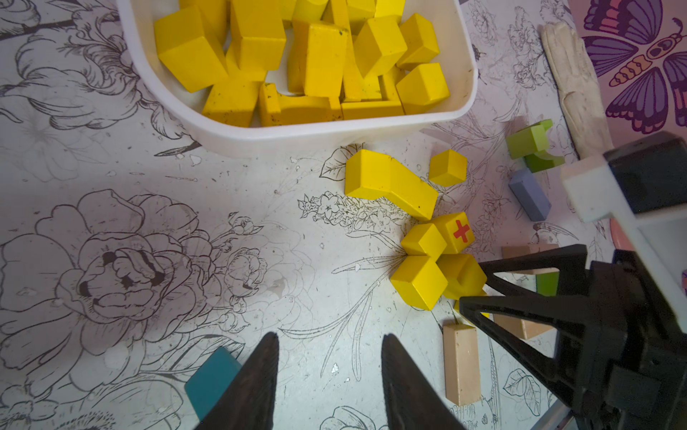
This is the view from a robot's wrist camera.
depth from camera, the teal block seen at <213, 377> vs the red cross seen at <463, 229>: closer
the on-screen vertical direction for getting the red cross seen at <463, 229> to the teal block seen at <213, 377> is down
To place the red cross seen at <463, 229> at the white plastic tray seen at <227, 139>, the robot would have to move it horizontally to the left in the image.
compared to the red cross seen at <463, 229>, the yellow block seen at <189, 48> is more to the left in this shot.
